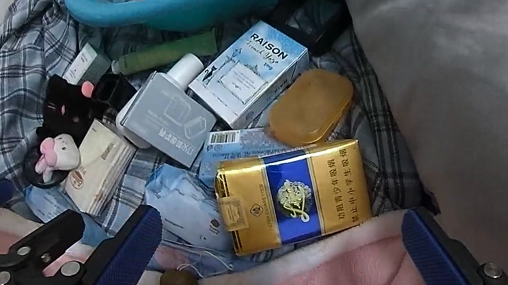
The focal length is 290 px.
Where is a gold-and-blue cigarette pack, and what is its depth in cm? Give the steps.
Position in the image: (308, 193)
Endpoints: (220, 210), (365, 183)
Size in pixels = sqrt((365 - 220)**2 + (210 - 183)**2) = 147 px
Real size ~ 8.6 cm
Distance from the camera = focal length * real size / size in pixels = 290 * 8.6 / 147 = 17.0 cm
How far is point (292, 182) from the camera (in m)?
0.158
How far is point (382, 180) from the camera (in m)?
0.167
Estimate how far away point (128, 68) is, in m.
0.261
